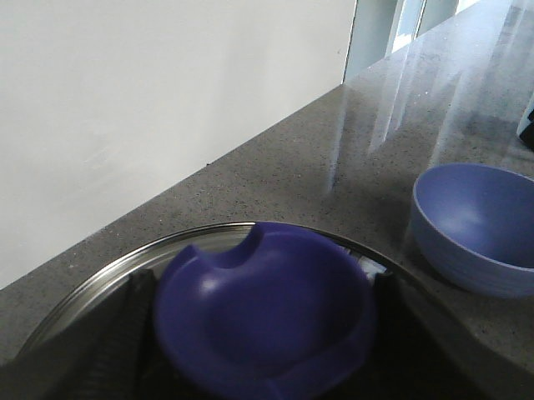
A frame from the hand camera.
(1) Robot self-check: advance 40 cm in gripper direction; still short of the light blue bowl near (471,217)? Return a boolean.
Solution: false
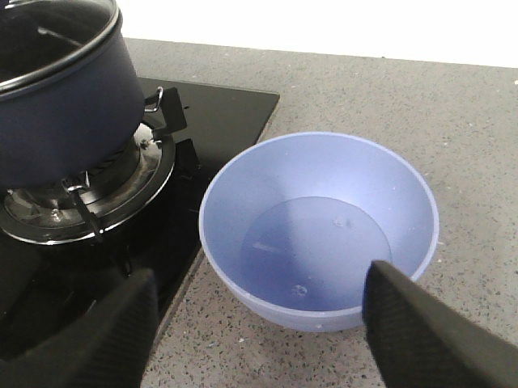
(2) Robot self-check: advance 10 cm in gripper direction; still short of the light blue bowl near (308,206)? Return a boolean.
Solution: true
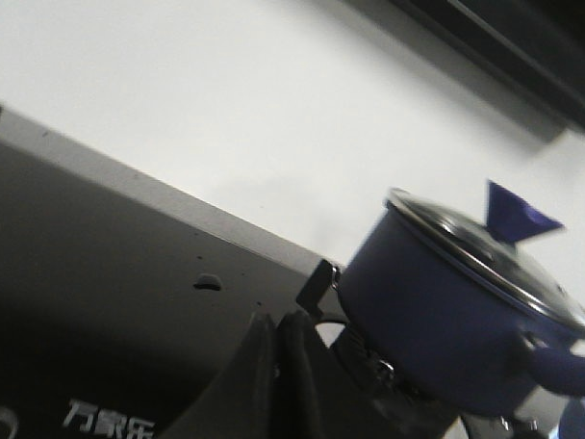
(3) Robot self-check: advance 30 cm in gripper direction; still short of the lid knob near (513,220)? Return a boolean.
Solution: false
